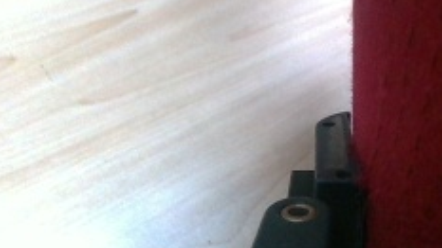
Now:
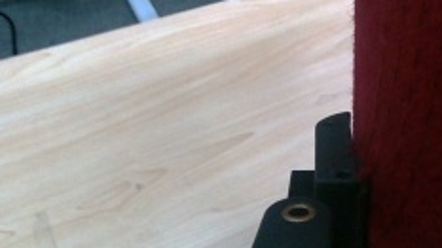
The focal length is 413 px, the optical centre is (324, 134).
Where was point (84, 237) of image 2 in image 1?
out of view
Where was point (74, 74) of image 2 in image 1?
out of view
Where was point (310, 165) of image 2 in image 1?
[211, 45]
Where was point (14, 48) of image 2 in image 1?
out of view
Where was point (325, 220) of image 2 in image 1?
on the gripper
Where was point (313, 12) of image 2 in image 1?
out of view
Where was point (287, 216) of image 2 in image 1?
on the gripper
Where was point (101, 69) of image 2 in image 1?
out of view
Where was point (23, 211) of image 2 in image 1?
out of view
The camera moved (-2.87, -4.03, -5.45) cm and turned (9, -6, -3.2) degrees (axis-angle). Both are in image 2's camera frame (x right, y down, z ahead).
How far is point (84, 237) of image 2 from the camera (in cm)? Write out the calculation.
Same point in image 1: out of view, so can't triangulate
Depth by eye ≈ 26.3 cm
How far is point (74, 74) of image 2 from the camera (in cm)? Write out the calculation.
Same point in image 1: out of view, so can't triangulate
Depth by eye ≈ 36.6 cm
